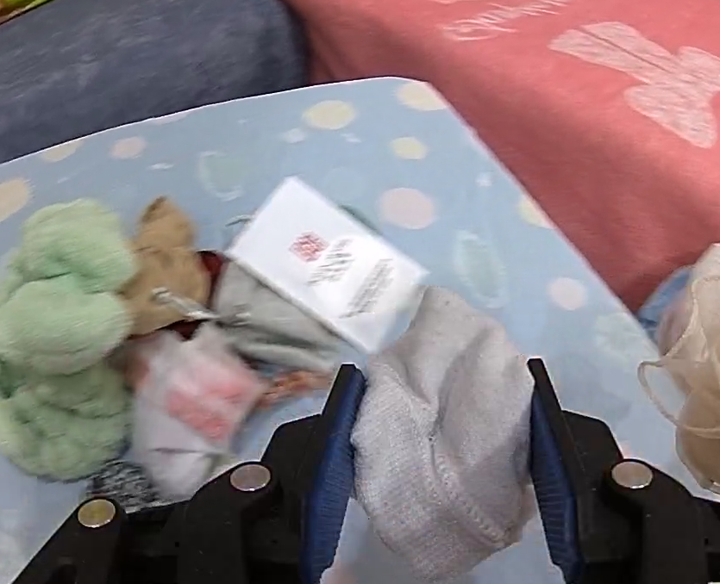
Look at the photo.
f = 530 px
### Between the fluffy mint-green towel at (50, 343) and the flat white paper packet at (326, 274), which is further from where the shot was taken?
the flat white paper packet

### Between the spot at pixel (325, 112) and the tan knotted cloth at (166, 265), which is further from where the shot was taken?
the spot at pixel (325, 112)

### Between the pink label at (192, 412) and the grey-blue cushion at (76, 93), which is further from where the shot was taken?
the grey-blue cushion

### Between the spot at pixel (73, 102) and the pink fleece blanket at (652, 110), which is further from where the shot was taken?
the spot at pixel (73, 102)

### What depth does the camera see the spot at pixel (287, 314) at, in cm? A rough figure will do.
32 cm

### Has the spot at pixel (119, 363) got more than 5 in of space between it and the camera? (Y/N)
Y

